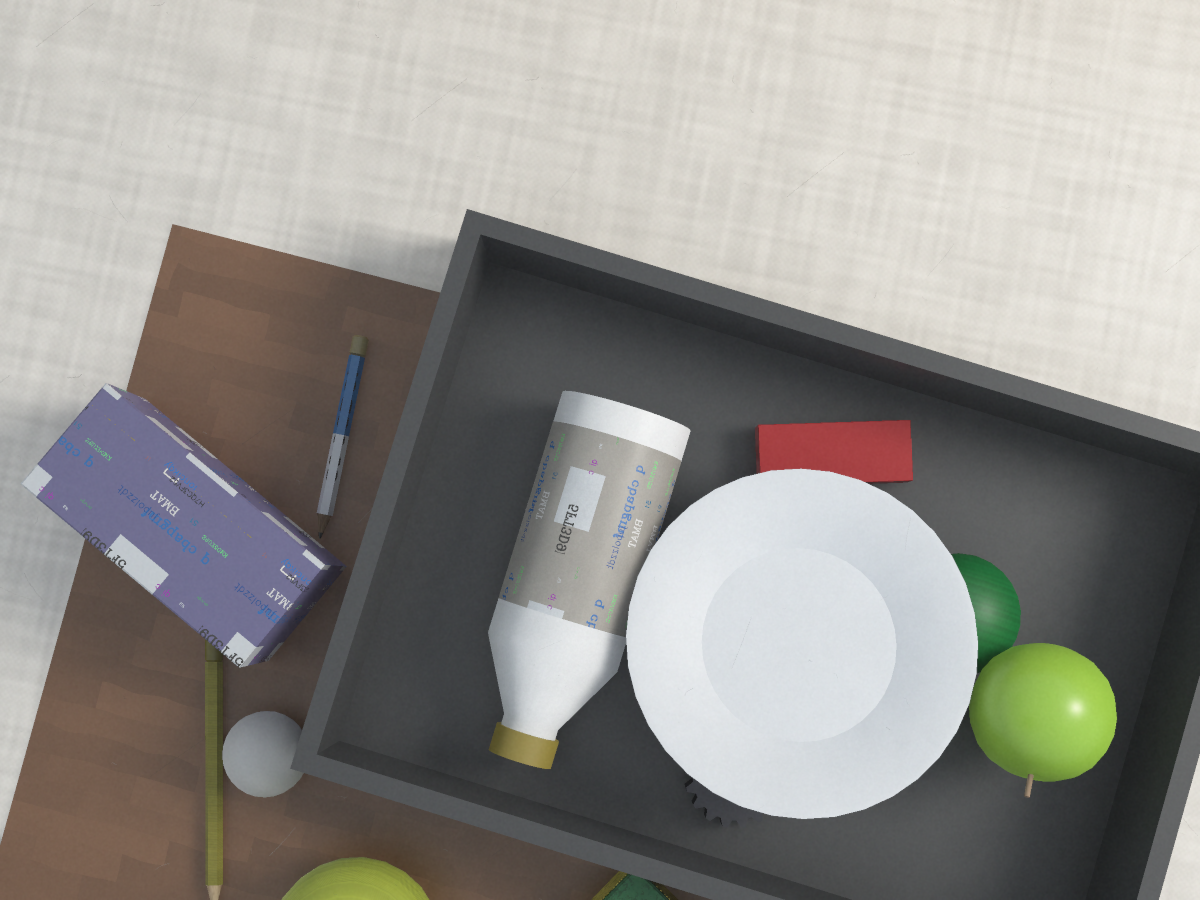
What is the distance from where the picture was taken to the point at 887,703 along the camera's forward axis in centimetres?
83.2

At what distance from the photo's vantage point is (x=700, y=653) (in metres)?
0.84

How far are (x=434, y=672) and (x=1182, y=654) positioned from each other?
13.72 inches

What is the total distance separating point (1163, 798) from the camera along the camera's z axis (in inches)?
32.06

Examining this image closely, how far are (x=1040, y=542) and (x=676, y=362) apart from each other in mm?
196

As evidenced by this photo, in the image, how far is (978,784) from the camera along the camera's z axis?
2.899 feet

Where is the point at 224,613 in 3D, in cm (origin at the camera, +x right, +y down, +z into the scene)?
(-16.6, 7.2, 81.8)

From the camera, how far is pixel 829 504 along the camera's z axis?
847 millimetres

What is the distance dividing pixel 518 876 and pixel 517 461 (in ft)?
0.65

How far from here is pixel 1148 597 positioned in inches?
35.05

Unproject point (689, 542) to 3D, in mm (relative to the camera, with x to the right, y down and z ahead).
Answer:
(41, 42, 842)

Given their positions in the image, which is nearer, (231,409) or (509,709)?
(509,709)

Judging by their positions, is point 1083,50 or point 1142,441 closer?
point 1142,441

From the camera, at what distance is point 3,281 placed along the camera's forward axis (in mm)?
904

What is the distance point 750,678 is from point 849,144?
0.884ft

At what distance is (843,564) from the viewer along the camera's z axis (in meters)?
0.85

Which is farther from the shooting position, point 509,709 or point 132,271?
point 132,271
